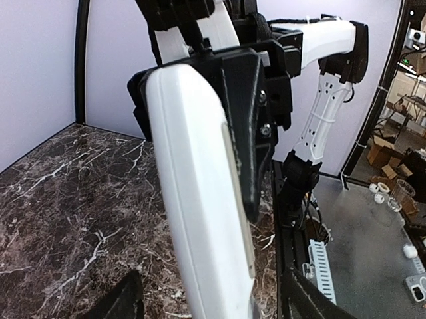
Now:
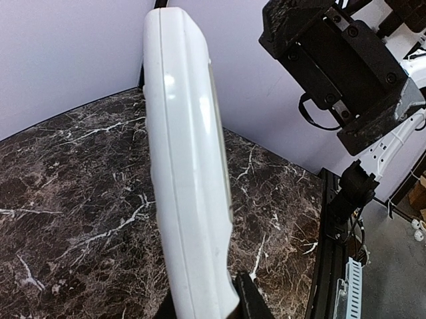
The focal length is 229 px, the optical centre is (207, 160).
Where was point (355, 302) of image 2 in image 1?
[325, 281]
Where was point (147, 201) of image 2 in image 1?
[103, 237]
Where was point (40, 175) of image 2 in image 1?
[3, 235]
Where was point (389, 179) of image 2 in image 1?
[336, 153]
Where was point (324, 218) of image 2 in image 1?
[277, 209]
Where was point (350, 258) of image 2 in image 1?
[311, 241]
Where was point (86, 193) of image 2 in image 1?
[47, 243]
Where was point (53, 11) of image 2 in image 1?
out of view
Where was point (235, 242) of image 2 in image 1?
hidden
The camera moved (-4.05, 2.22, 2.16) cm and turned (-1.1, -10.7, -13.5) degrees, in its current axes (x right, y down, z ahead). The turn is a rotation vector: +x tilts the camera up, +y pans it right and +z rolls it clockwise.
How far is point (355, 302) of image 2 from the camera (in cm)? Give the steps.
Same point in image 1: (325, 281)
Lens distortion: too large to triangulate
Estimated depth: about 30.9 cm
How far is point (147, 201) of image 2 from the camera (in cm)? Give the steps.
Same point in image 1: (103, 237)
Lens distortion: too large to triangulate
Estimated depth: about 39.6 cm
